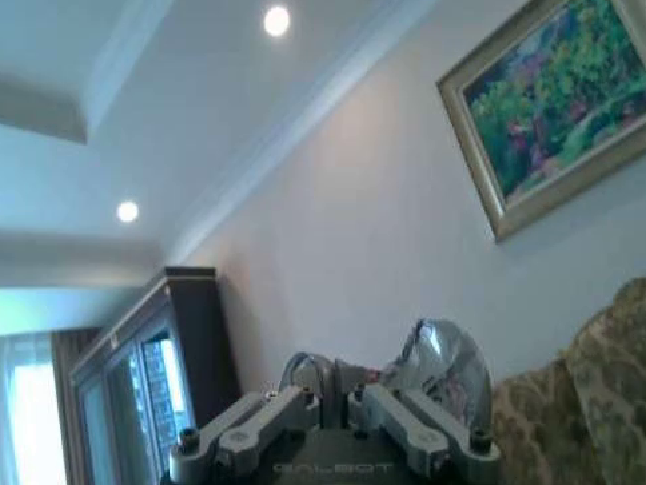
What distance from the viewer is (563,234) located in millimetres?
1870

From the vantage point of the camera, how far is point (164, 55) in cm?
209.1

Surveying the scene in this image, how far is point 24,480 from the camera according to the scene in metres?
3.265

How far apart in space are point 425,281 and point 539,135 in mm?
710

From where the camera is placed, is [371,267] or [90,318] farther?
[90,318]

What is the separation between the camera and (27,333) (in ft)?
11.435

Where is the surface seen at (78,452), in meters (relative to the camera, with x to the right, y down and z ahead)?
(-2.063, 1.323, 3.517)

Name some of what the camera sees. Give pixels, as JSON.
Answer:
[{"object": "crumpled silvery scrap", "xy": [443, 369]}]

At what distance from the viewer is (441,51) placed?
220.2 centimetres

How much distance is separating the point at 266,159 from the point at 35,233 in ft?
5.191

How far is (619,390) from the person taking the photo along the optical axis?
57.94 inches

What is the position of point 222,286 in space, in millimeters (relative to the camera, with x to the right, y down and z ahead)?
(-737, 240, 3121)

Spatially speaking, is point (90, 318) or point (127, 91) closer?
point (127, 91)

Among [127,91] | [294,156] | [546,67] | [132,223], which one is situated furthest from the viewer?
[132,223]

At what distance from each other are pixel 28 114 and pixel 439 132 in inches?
81.14

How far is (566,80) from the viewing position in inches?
73.26

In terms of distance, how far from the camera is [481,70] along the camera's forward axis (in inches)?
80.87

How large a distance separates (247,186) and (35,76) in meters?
1.357
